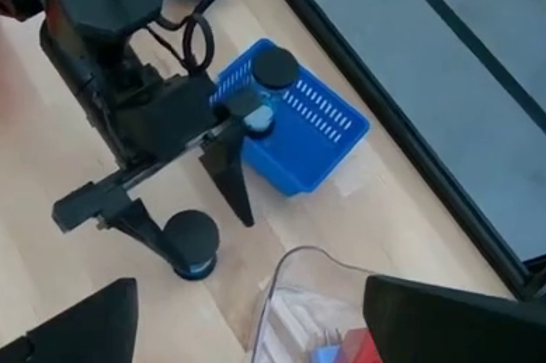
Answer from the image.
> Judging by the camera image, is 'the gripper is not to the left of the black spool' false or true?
false
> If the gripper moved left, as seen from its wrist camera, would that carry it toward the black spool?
no
